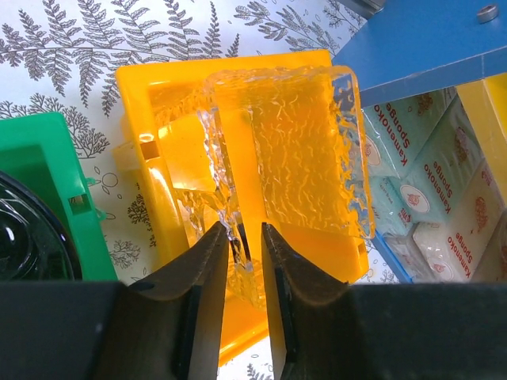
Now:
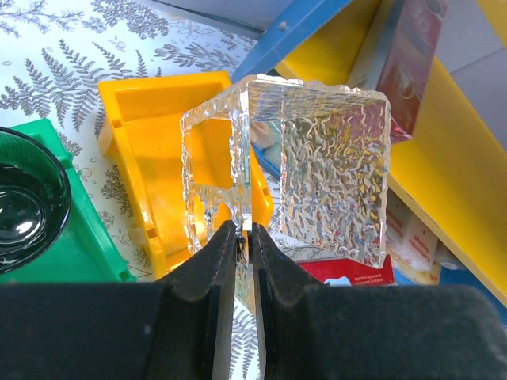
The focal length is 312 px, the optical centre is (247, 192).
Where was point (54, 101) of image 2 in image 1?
[78, 62]
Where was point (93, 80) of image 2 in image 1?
[142, 38]
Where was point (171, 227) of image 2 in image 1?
hidden
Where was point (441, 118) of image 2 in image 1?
out of view
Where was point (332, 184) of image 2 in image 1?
out of view
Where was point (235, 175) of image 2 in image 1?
moved
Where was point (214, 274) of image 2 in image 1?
on the gripper
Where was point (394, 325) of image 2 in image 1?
on the gripper
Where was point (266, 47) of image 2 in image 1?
[439, 46]
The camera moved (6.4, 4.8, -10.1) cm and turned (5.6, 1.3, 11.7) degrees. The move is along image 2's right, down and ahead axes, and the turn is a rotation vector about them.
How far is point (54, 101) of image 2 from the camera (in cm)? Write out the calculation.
Match in image 1: (78, 62)
Lens distortion: small
Without the rotation = (78, 62) rotated by (-5.6, -1.3, -11.7) degrees = (54, 131)
Disparity in y = 131 - 101 = 30 px
Pixels from centre = 131 - 192 = -61 px
Depth = (focal length * move down - pixels from centre * move ahead) / disparity = (312 * 4.8 - (-61) * (-10.1)) / 30 = (1497.6 - 616.1) / 30 = 881.5 / 30 = 29.4 cm
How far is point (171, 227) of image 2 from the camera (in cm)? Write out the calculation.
Match in image 1: hidden, so can't triangulate
Depth ≈ 32.2 cm
